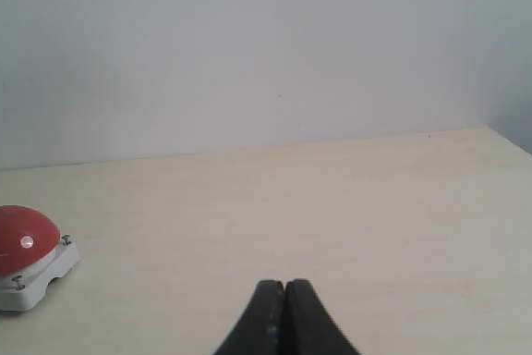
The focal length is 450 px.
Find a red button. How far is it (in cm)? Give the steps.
Pixel: (18, 240)
Edges: (33, 209), (33, 307)
Span in pixels = 307 - 209 = 98 px
Actual span ~ 8.9 cm
Depth = focal length * actual span / span in pixels = 450 * 8.9 / 98 = 40.9 cm
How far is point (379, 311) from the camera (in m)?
0.39
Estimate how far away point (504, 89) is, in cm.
71.3
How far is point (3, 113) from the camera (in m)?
0.65
